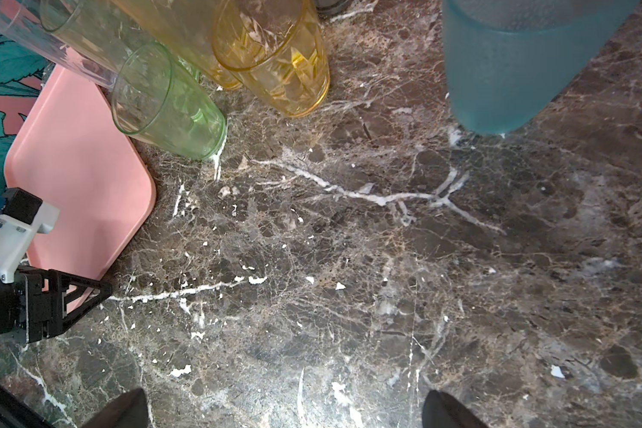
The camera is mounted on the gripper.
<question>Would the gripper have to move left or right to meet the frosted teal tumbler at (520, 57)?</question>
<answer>To line up with the frosted teal tumbler at (520, 57), the gripper must shift right.</answer>
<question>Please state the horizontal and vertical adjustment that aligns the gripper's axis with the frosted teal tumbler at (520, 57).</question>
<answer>The in-plane displacement from the gripper axis to the frosted teal tumbler at (520, 57) amounts to 10.9 centimeters right and 9.9 centimeters up.</answer>
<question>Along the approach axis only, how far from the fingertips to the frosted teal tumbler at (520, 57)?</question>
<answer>Along where the gripper points, the separation between its tips and the frosted teal tumbler at (520, 57) is 8.8 centimeters.</answer>
